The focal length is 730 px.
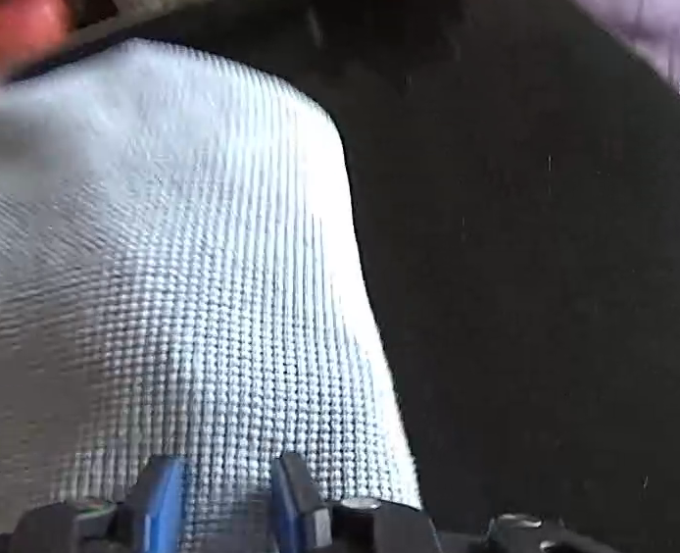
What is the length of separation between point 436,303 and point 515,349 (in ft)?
0.127

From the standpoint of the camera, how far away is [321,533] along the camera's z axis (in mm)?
99

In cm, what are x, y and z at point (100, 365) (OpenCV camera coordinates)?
(-5.6, 2.1, 16.2)

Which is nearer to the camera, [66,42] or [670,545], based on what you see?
[670,545]

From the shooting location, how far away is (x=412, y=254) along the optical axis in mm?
316

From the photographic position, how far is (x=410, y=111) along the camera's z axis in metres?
0.368

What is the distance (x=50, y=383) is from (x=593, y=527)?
0.191 m

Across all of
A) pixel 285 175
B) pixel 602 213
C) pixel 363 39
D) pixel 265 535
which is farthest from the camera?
pixel 363 39

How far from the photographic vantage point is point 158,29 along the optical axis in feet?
1.276

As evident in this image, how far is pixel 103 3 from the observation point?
0.397 metres

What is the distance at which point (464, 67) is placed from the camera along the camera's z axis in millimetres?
386

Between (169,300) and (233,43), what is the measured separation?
0.277 meters

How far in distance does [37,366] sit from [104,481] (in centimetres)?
4.3

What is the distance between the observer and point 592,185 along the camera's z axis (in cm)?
33.3

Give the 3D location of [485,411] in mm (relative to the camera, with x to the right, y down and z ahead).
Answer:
(56, 51, 271)

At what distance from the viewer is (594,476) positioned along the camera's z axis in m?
0.252

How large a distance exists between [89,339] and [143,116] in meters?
0.093

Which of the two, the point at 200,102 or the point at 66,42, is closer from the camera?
the point at 200,102

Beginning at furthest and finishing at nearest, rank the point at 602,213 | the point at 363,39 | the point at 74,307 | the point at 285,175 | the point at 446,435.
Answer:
the point at 363,39, the point at 602,213, the point at 446,435, the point at 285,175, the point at 74,307

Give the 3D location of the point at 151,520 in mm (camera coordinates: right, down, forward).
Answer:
(-27, 35, 99)

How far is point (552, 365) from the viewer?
0.280 m

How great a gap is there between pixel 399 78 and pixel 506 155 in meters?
0.077

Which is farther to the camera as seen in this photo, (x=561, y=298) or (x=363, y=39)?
(x=363, y=39)
